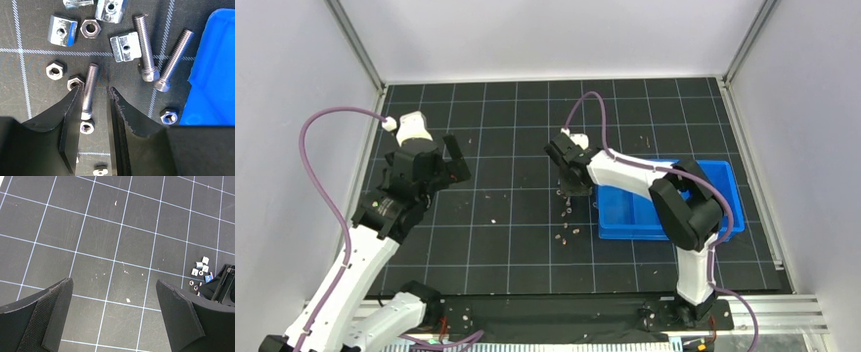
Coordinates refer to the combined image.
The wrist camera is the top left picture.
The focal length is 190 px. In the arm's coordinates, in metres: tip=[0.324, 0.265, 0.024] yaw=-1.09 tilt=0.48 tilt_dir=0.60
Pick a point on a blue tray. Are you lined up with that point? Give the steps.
Blue tray: pixel (228, 68)
Going straight down, the gripper lands at: (94, 87)
Gap right in the image ≈ 0.079 m
Gap up in the image ≈ 0.033 m
Image right, in the arm's axes = (cos(yaw), sin(yaw)) = (cos(-1.09), sin(-1.09)) = (0.462, -0.887)
Image up, in the arm's axes = (-sin(yaw), cos(yaw)) = (0.887, 0.462)
Move = gap right × image right + gap up × image up = 0.079 × (0.462, -0.887) + 0.033 × (0.887, 0.462) = (0.066, -0.055) m
New position = tip + move = (0.324, 0.265) + (0.066, -0.055) = (0.390, 0.210) m
Length of the move = √(0.066² + (-0.055)²) = 0.086 m
Lined up (within 0.02 m)? 0.086 ≥ 0.02, so no
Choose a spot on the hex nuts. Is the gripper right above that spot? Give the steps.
Hex nuts: pixel (75, 82)
Going straight down, the gripper lands at: (94, 87)
Gap right in the image ≈ -0.016 m
Gap up in the image ≈ 0.005 m
Image right, in the arm's axes = (cos(yaw), sin(yaw)) = (cos(-1.09), sin(-1.09)) = (0.462, -0.887)
Image up, in the arm's axes = (-sin(yaw), cos(yaw)) = (0.887, 0.462)
Move = gap right × image right + gap up × image up = -0.016 × (0.462, -0.887) + 0.005 × (0.887, 0.462) = (-0.003, 0.017) m
New position = tip + move = (0.324, 0.265) + (-0.003, 0.017) = (0.321, 0.282) m
Length of the move = √((-0.003)² + 0.017²) = 0.017 m
Lined up (within 0.02 m)? 0.017 < 0.02, so yes
